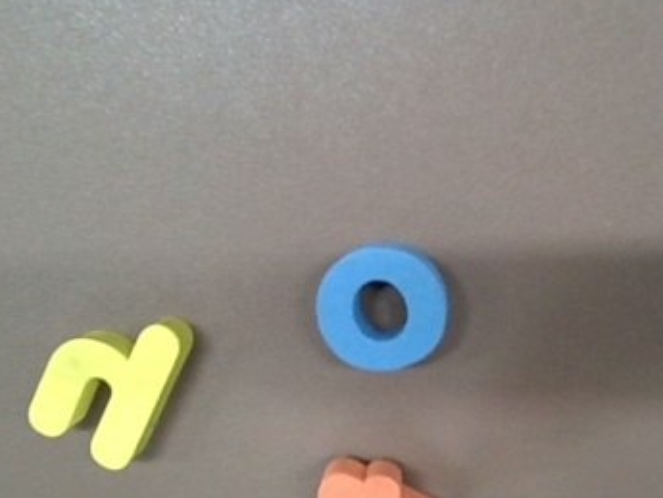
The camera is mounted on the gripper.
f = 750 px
(1) Is the surface at (x=427, y=49) more remote from the camera than the surface at (x=10, y=124)?
Solution: no
(2) The surface at (x=331, y=391) to the surface at (x=275, y=320), how far?
Solution: approximately 19mm
(3) Depth to the surface at (x=275, y=320), please.
Solution: approximately 155mm
(4) Please estimate how far the surface at (x=427, y=49) lies from the surface at (x=319, y=454).
Solution: approximately 85mm
(5) Let me know the depth of the surface at (x=331, y=391).
Solution: approximately 155mm
(6) Find the distance between the surface at (x=319, y=454) and the camera.
Solution: approximately 157mm
